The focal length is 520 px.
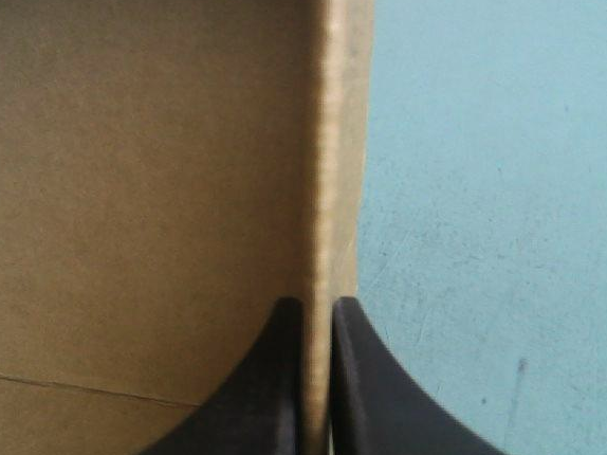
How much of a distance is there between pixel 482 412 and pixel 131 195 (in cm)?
29.0

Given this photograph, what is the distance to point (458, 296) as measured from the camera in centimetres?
37.8

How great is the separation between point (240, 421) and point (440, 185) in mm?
353

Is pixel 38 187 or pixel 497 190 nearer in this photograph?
pixel 38 187

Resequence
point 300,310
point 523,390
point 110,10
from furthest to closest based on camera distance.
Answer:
point 523,390, point 110,10, point 300,310

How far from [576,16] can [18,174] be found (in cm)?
48.8

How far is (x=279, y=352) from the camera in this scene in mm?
94

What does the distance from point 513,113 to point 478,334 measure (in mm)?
187

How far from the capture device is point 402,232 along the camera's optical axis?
38.7cm

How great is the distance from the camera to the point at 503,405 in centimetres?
36.0

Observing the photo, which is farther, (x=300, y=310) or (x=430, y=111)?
(x=430, y=111)

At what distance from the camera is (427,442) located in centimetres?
6.8

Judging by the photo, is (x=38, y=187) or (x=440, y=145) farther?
(x=440, y=145)

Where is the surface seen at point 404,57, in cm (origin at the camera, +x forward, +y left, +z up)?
(43.3, -8.5, 14.3)

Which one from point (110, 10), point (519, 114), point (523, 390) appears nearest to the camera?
point (110, 10)

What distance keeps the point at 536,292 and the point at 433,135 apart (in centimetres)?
14.1

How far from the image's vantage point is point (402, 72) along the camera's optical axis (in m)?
0.429

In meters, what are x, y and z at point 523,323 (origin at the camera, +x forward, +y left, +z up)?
(0.378, -0.157, -0.068)

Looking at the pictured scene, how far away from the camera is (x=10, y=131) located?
0.541 feet

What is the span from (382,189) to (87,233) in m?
0.261

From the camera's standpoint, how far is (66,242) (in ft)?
0.566

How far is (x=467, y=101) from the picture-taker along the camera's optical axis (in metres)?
0.429

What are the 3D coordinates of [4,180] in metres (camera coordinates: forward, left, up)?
(0.169, 0.096, 0.015)
